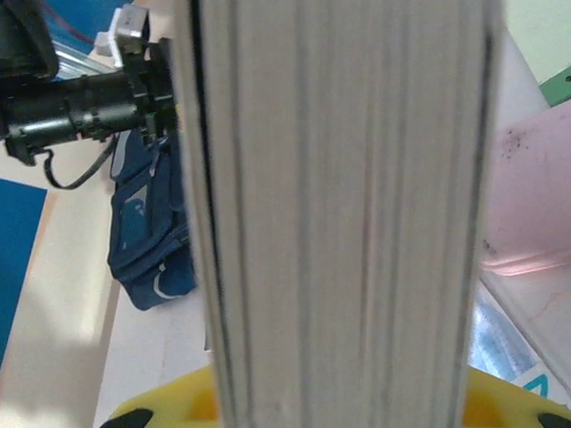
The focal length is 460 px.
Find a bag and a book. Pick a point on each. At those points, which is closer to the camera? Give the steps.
Bag: pixel (150, 261), depth ≈ 56.3 cm
Book: pixel (335, 54), depth ≈ 4.6 cm
Comparison: 4.6 < 56.3
Closer: book
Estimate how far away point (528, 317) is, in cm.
27.5
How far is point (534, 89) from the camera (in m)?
0.313
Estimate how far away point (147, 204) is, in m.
0.587
